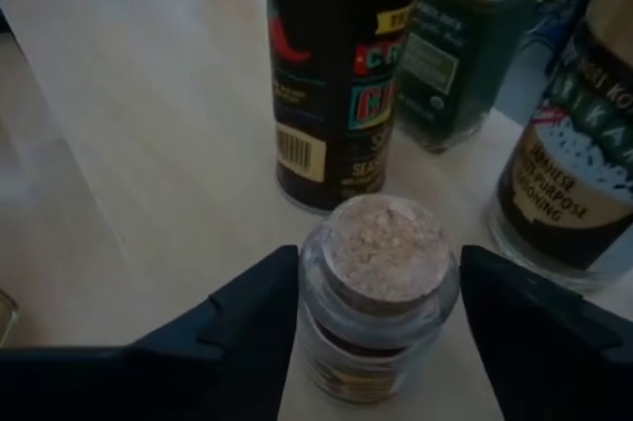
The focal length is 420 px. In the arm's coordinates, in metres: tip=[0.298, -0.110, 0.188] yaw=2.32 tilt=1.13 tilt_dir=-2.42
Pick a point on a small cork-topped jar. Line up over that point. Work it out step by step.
Small cork-topped jar: at (376, 295)
Going straight down, the gripper lands at: (380, 260)
Error right in the picture: about -0.004 m
Error up in the picture: about -0.018 m
Picture right, in the arm's axes = (cos(yaw), sin(yaw)) = (cos(2.32), sin(2.32)) = (-0.681, 0.732)
Picture up, in the arm's axes = (-sin(yaw), cos(yaw)) = (-0.732, -0.681)
Move = error right * picture right + error up * picture up = -0.004 * (-0.681, 0.732) + (-0.018) * (-0.732, -0.681) = (0.016, 0.009) m
Goal = tip + move = (0.298, -0.110) + (0.016, 0.009) = (0.314, -0.101) m
Distance to move = sqrt(0.016^2 + 0.009^2) = 0.018 m
Lined up before the move (within 0.02 m)? 0.018 < 0.02, so yes
